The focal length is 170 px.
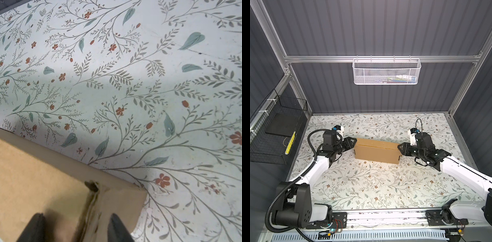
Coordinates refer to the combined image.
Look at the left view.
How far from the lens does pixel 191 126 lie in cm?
24.3

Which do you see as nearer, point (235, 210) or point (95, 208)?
point (95, 208)

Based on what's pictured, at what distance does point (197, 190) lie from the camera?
0.22 meters

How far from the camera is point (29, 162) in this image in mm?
101

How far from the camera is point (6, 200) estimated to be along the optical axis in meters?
0.10

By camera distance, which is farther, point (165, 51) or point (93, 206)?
point (165, 51)

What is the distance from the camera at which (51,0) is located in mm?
407

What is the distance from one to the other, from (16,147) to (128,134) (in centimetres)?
17.3

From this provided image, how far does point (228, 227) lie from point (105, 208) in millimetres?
163

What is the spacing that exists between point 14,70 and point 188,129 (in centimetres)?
39.1

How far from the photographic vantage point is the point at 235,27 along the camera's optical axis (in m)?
0.27

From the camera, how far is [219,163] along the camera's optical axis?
22.5 cm

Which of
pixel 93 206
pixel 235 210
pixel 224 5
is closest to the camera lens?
pixel 93 206

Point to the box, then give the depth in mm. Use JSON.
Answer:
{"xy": [3, 166], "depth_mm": 106}

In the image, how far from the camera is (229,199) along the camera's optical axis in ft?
0.70

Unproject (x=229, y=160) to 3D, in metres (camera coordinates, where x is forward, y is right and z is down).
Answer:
(0.224, 0.112, 0.040)

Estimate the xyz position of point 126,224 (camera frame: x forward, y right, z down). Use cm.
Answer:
(17.2, 0.4, 9.4)

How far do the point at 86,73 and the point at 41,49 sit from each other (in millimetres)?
152
